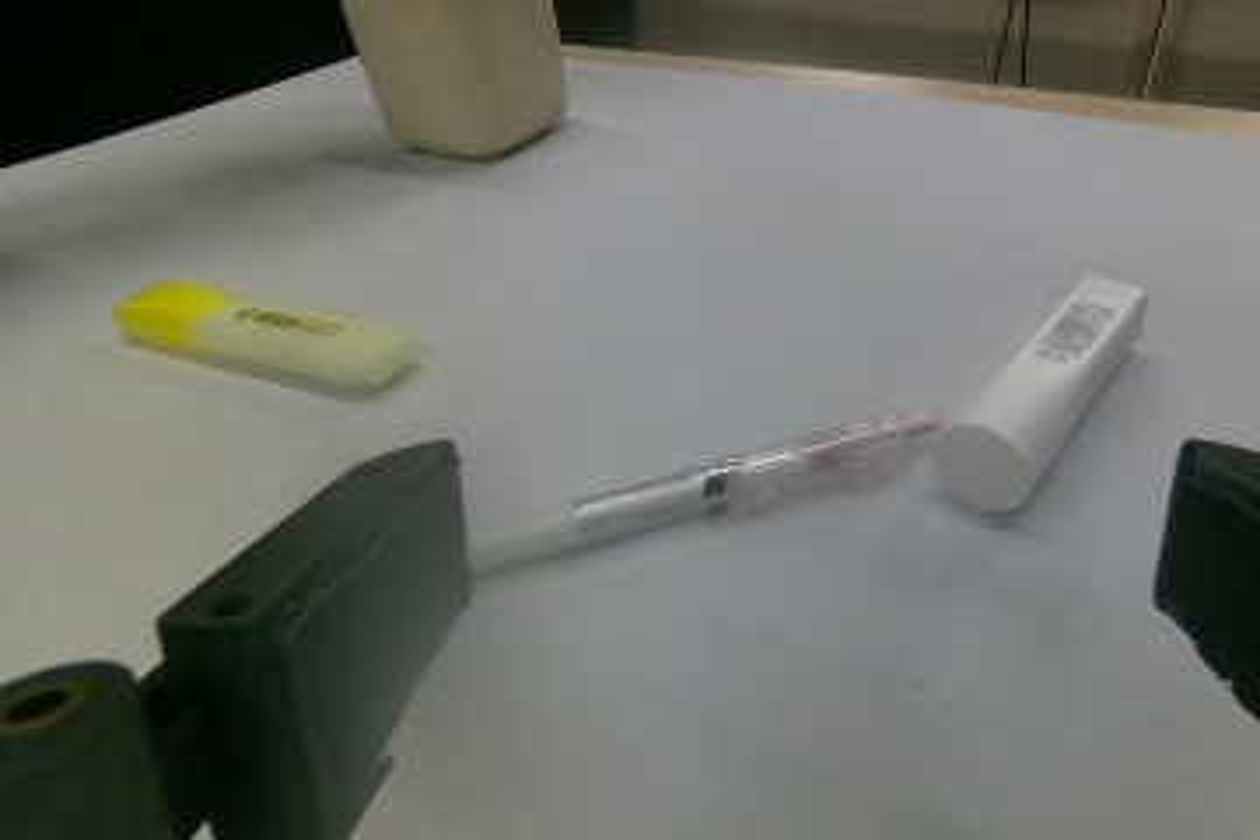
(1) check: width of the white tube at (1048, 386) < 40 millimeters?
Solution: Yes.
